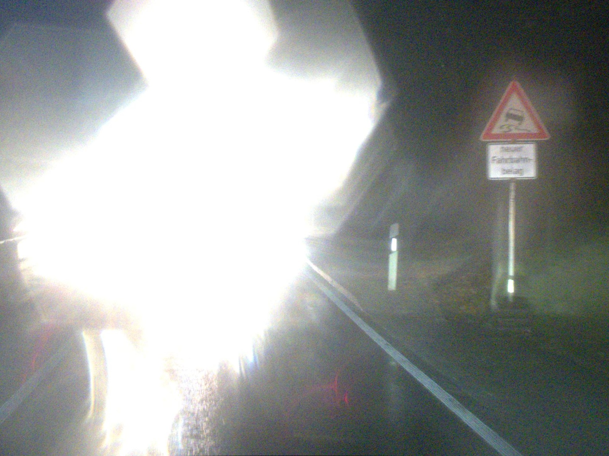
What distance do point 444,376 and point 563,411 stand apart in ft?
5.55

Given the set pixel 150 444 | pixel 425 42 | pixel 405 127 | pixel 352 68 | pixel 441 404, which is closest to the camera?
pixel 150 444

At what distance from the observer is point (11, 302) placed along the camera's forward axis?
20.6 metres

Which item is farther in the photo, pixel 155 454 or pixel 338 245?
pixel 338 245

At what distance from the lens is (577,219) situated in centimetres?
1855

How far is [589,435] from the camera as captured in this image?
8.83 metres

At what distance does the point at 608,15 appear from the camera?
17.8 m

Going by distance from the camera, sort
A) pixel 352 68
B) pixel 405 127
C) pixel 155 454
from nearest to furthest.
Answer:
pixel 155 454, pixel 405 127, pixel 352 68

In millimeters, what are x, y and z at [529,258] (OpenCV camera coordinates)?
(3035, 409, 17636)

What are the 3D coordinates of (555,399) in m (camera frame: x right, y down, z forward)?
(2.02, 1.37, 10.51)

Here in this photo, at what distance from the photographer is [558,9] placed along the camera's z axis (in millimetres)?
19596

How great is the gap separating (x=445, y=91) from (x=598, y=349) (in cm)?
1480

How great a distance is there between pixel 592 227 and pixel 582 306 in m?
1.18

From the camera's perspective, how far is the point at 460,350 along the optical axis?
46.1 feet

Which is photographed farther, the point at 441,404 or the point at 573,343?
the point at 573,343

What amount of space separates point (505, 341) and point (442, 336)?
79 centimetres

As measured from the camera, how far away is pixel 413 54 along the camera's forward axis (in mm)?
32499

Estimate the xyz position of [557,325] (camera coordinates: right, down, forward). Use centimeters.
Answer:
(322, 124, 1666)

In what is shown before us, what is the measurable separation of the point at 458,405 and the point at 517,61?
1377cm

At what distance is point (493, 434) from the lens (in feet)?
29.5

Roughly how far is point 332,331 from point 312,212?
4545mm

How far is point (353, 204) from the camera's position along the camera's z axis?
49.8 metres

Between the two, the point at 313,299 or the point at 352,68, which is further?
the point at 352,68
